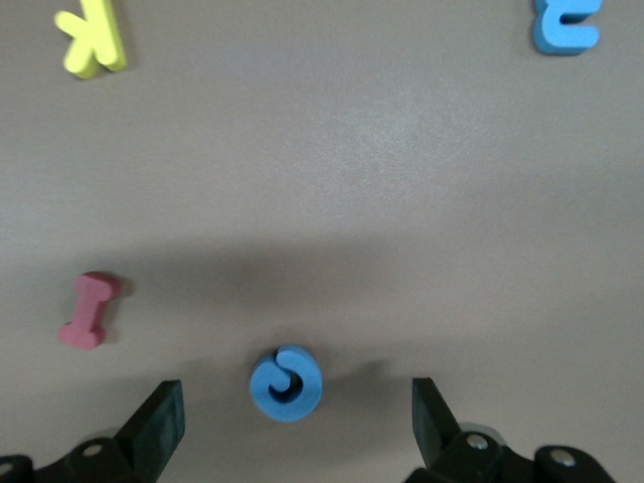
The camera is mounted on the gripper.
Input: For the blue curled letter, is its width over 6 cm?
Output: no
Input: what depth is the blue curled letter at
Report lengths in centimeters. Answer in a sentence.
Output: The blue curled letter has a depth from the camera of 17.3 cm.
